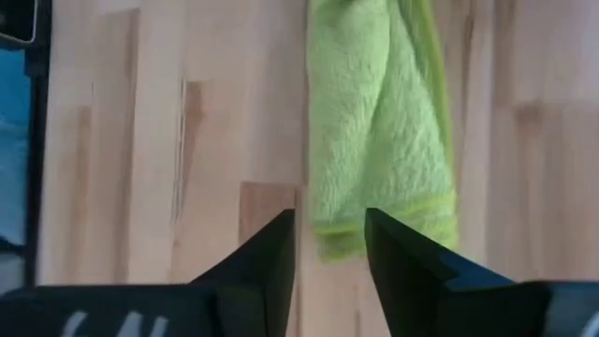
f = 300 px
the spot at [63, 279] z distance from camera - 23.5 cm
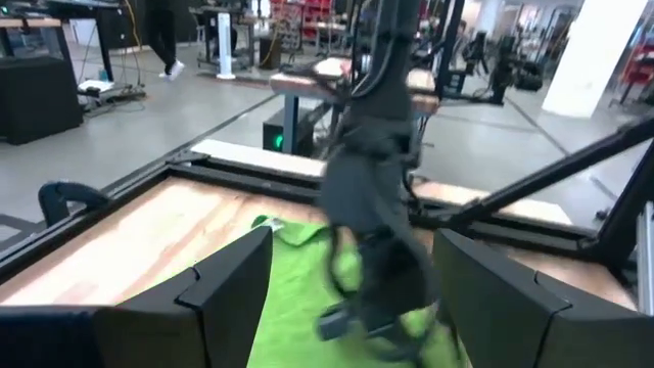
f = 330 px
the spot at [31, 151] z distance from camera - 233.0 cm
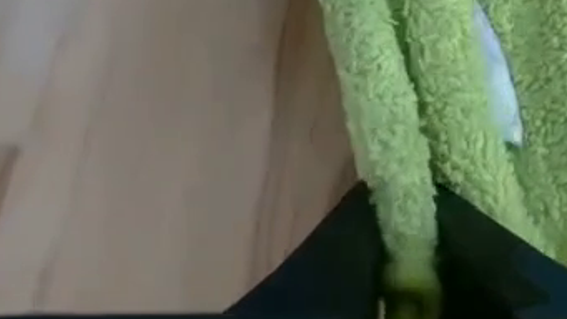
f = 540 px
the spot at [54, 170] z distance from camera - 19.3 cm
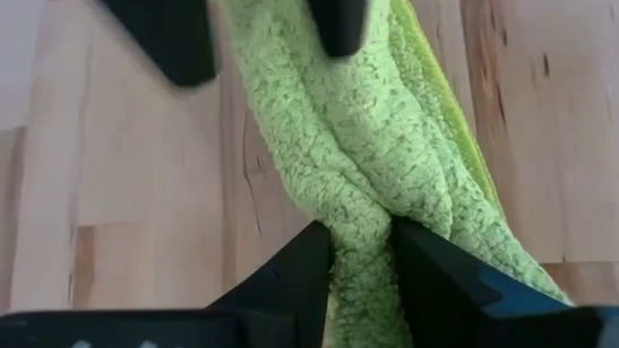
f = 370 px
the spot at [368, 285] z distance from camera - 9.3 cm
